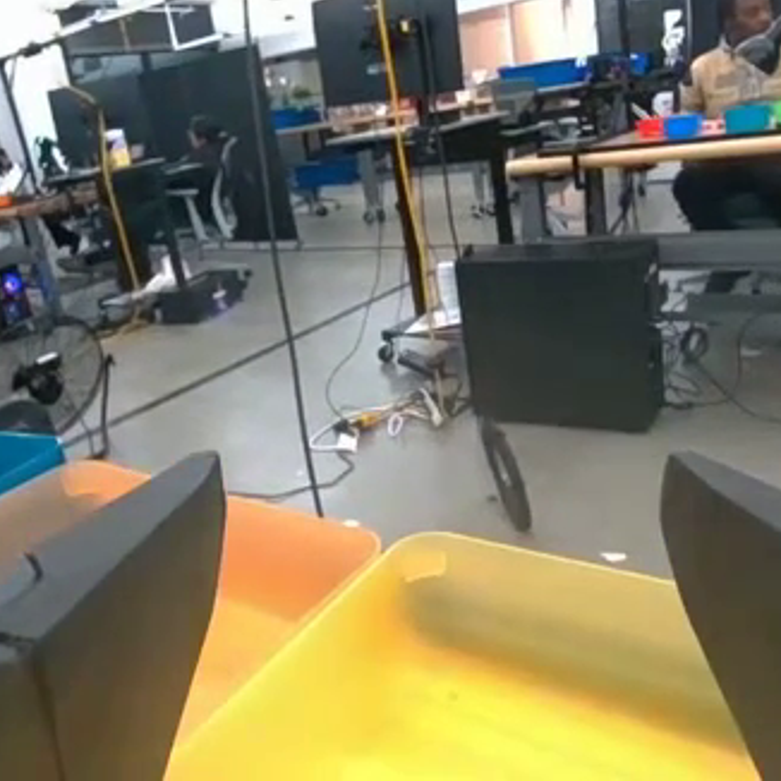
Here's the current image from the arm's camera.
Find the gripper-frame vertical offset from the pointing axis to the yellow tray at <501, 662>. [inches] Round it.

8 inches down.

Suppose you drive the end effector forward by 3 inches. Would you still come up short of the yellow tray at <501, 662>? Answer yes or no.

Yes.

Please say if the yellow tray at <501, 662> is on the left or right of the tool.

Right.

